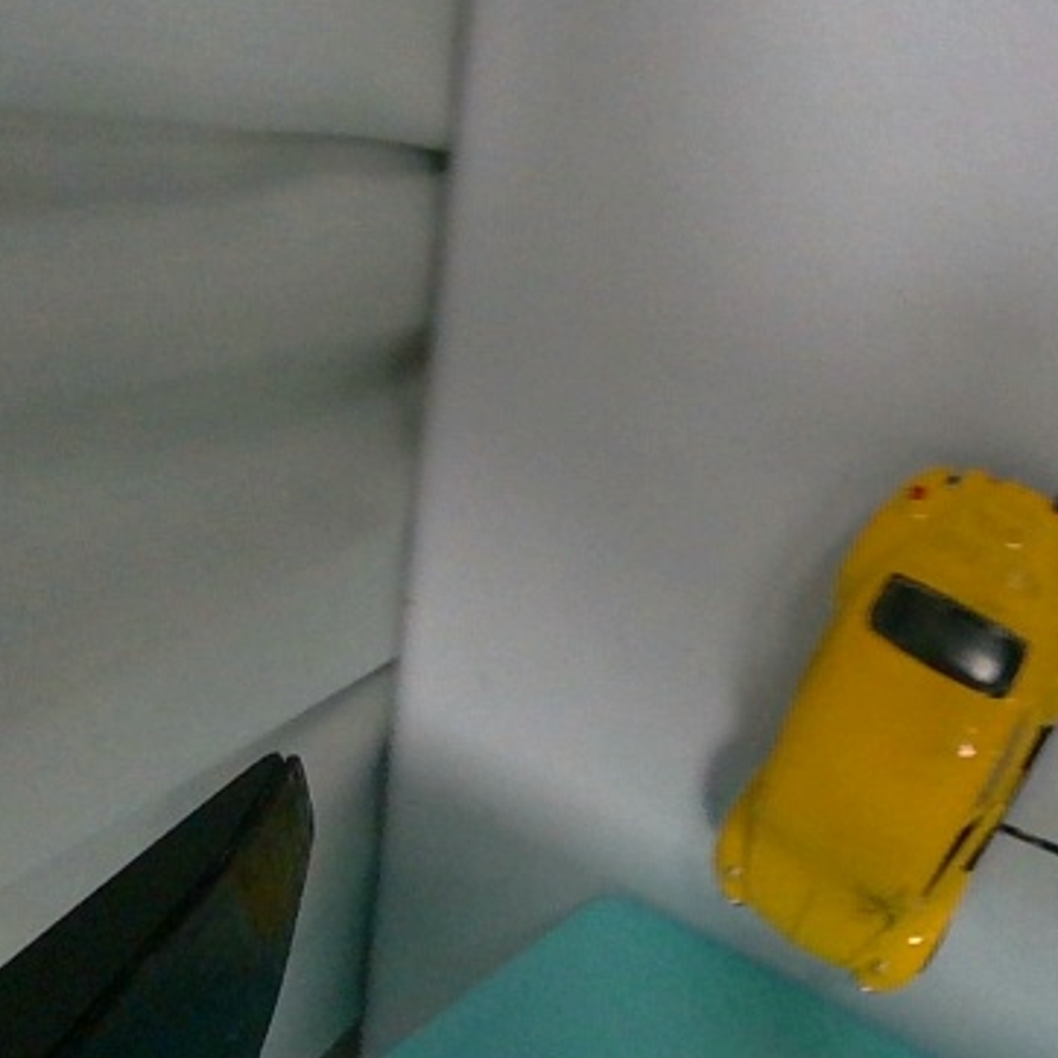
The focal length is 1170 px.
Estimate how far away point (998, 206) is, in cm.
20.5
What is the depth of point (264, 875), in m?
0.088
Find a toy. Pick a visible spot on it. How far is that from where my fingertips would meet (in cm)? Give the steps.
Where the fingertips would meet: at (758, 762), depth ≈ 10.2 cm
Toy: at (922, 714), depth ≈ 19.1 cm
Forward = object depth − fingertip depth = 19.1 − 10.2 = 8.9 cm
Right of the fingertips ≈ 3.5 cm
Down from the fingertips ≈ 1.1 cm
Total distance = √(forward² + right² + down²) = √(8.9² + 3.5² + 1.1²) = 9.6 cm
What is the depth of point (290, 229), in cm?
21.8
